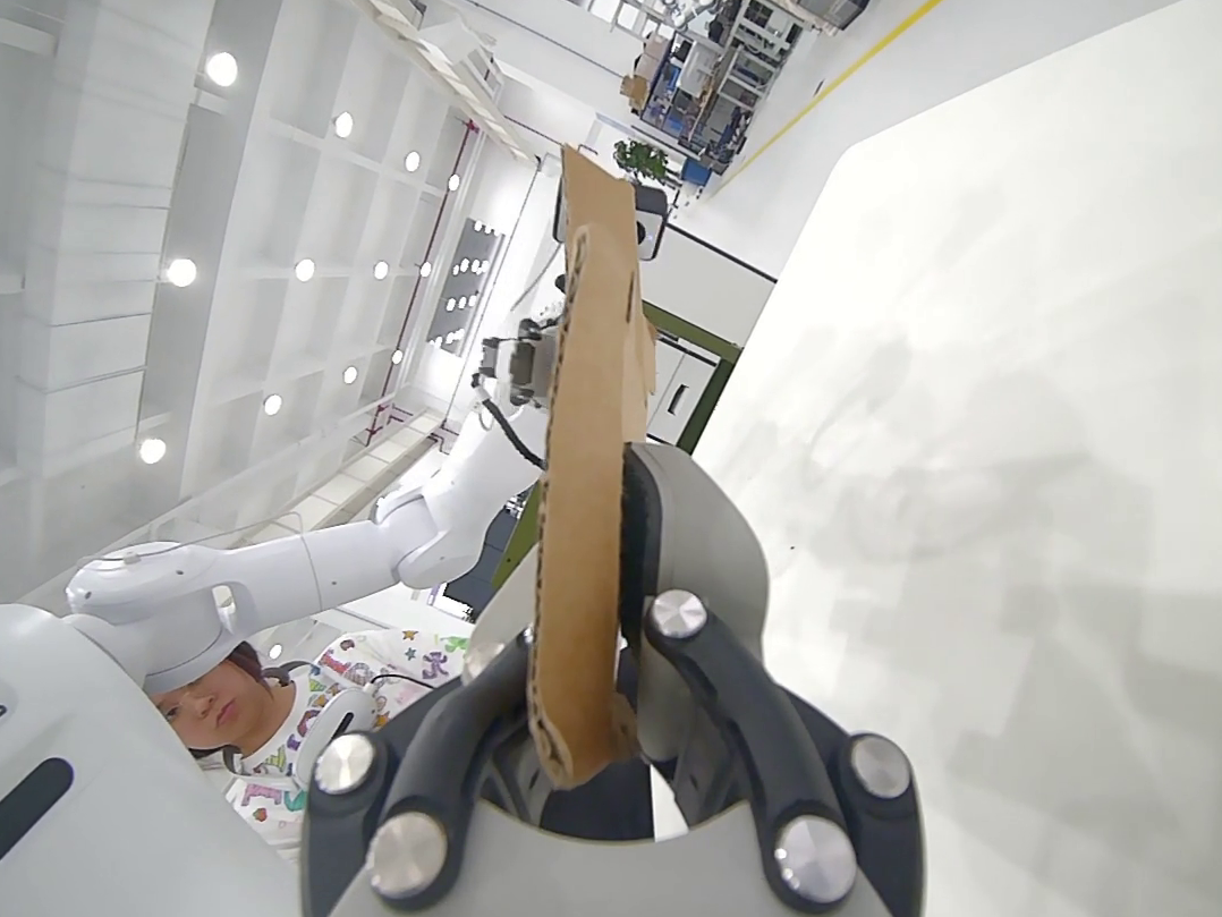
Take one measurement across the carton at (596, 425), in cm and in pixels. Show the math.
Physical size ≈ 11.1 cm
Edges: (575, 784), (611, 175)
Size in the image = √((611 - 575)² + (784 - 175)²) = 610 px
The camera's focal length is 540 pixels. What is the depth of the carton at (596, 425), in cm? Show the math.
Depth = focal length × physical size / size in the image = 540 × 11.1 / 610 = 9.8 cm
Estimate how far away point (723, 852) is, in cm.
5.9
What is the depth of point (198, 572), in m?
0.480
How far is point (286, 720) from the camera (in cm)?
80.8
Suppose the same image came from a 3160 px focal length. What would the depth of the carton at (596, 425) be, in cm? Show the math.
Depth = focal length × physical size / size in the image = 3160 × 11.1 / 610 = 57.5 cm
